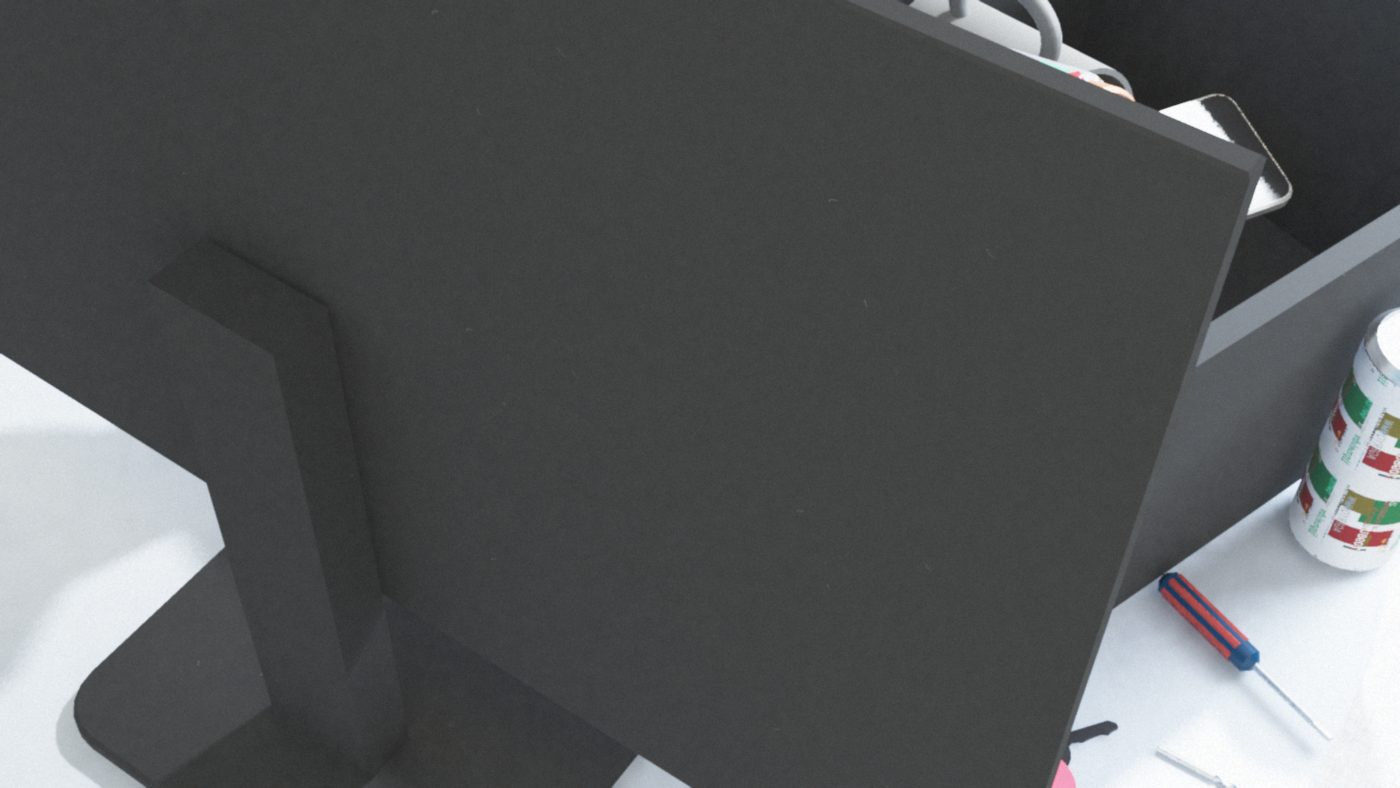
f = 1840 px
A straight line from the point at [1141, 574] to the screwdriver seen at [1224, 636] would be 4.6 cm long.
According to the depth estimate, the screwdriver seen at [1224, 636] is 83.3 cm from the camera.
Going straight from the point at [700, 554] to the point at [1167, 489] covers 31.9 cm.
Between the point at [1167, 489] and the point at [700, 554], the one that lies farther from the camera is the point at [1167, 489].
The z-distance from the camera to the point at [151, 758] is 78.3 cm.
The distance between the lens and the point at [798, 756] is 59.8 cm.
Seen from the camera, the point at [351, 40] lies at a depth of 48.8 cm.
